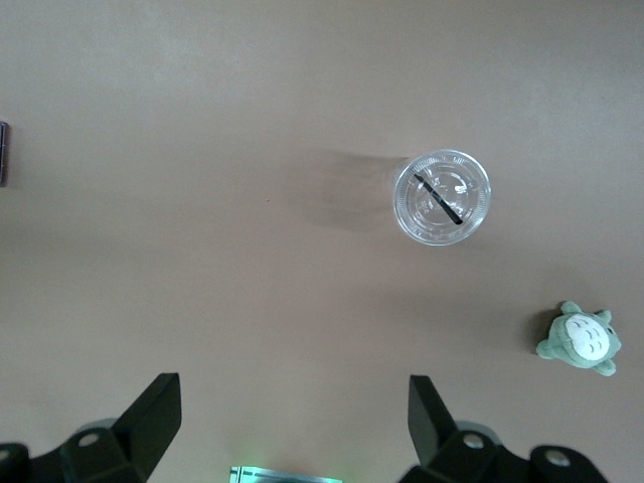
What's the as-the-crow-flies distance from the point at (x=117, y=385) to the point at (x=229, y=281)?
1: 902 mm
2: 601 mm
3: 266 mm
4: 400 mm
3
distance from the point at (x=94, y=143) to the point at (x=146, y=330)?
1: 94 mm
2: 55 mm
3: 162 mm
4: 280 mm
4
How long would a straight line from the point at (x=246, y=319) to the point at (x=348, y=100) be?
1: 544 mm
2: 345 mm
3: 857 mm
4: 1351 mm
2
which one closer to camera, the point at (x=117, y=385) or the point at (x=348, y=100)?
1: the point at (x=117, y=385)
2: the point at (x=348, y=100)
2
In this image, is the point at (x=229, y=199) over 300 mm away from the camera?
1: Yes
2: No
1
